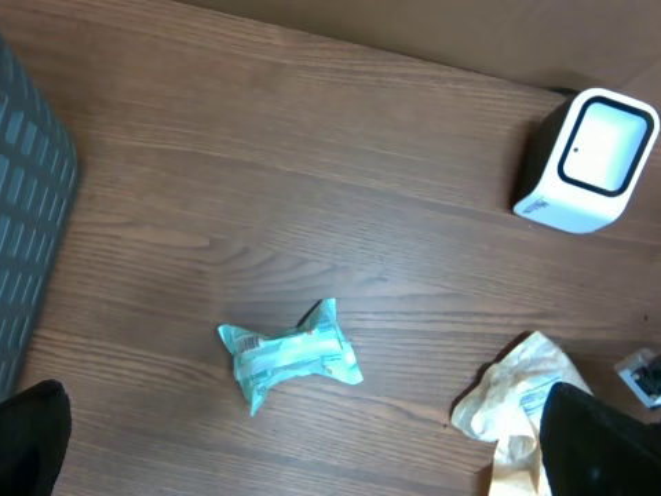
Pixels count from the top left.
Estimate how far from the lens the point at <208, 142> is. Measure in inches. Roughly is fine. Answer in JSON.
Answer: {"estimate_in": 18}
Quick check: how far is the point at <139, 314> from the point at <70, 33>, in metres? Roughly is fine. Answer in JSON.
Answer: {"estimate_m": 0.32}
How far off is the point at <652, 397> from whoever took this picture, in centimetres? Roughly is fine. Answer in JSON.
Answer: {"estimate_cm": 38}
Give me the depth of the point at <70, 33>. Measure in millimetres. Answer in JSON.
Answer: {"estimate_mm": 467}
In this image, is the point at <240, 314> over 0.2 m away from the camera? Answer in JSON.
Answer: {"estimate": true}
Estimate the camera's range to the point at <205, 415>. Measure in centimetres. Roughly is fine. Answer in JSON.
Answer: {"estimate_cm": 43}
